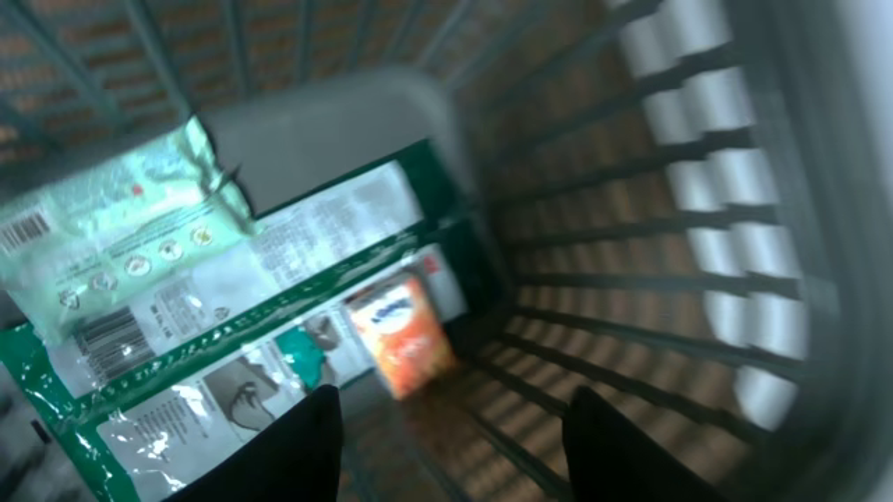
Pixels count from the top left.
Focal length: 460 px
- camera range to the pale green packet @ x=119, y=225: 10.3 in.
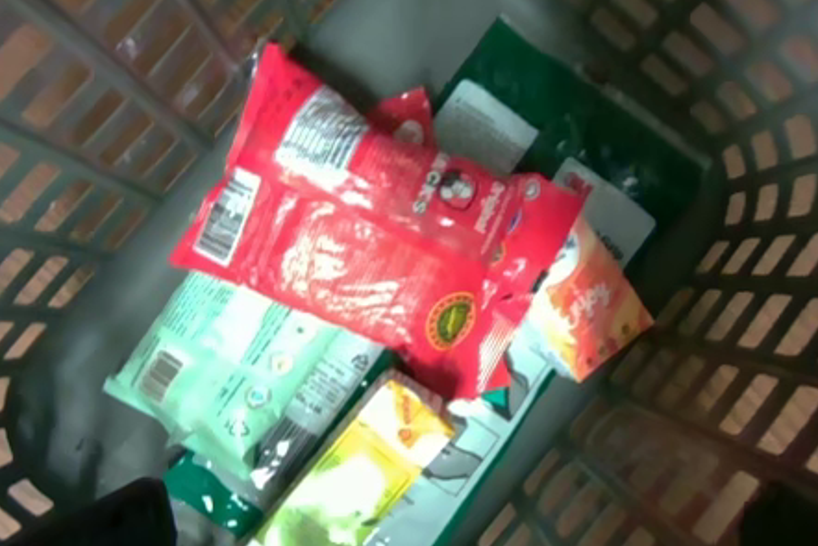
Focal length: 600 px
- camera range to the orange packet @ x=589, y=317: 11.5 in.
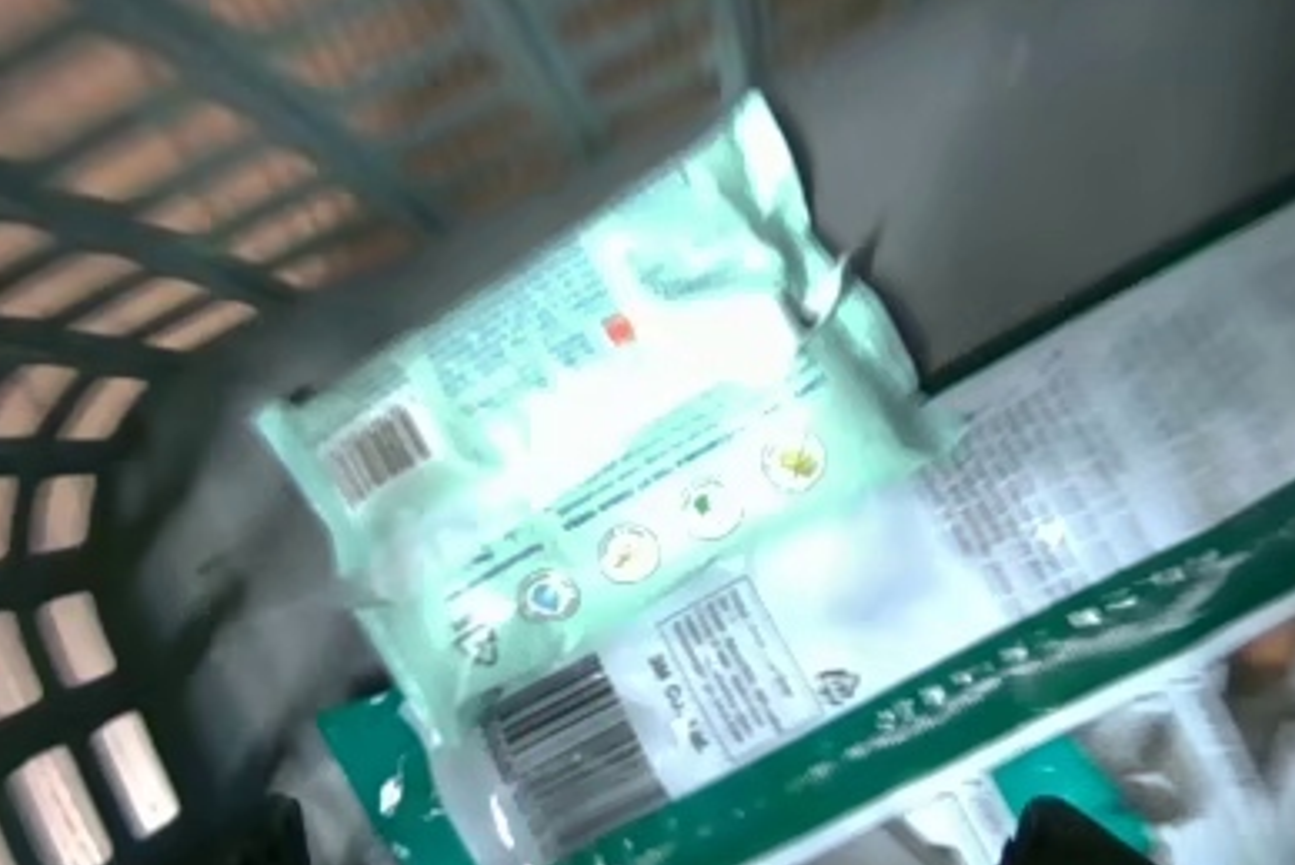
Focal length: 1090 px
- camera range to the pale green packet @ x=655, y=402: 8.7 in.
